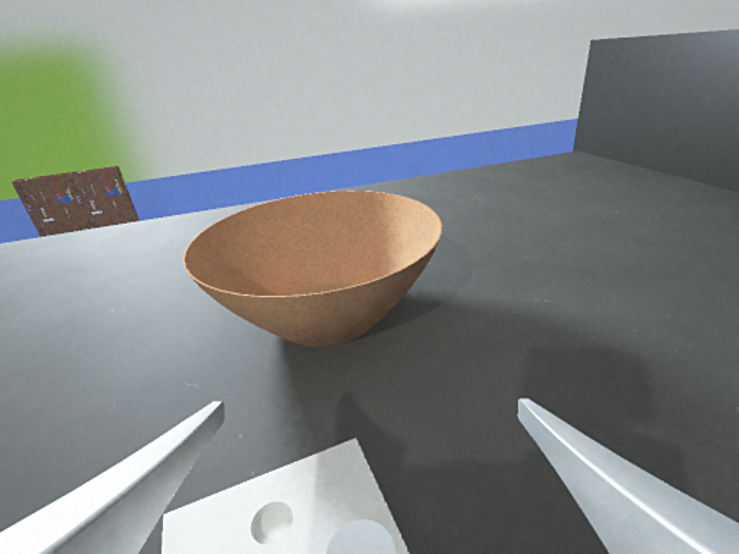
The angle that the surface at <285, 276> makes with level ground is 51 degrees.
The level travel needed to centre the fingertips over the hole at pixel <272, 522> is 4.4 centimetres.
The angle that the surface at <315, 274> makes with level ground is 50 degrees.
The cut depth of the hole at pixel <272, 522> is 0.5 centimetres.
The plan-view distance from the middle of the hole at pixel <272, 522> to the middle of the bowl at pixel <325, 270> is 15.8 centimetres.
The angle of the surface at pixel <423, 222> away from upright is 24 degrees.
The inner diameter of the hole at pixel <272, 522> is 1.7 centimetres.
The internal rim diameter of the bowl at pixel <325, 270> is 16.5 centimetres.
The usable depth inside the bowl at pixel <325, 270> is 6.5 centimetres.
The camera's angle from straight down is 61 degrees.
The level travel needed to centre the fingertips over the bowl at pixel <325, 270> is 15.3 centimetres.
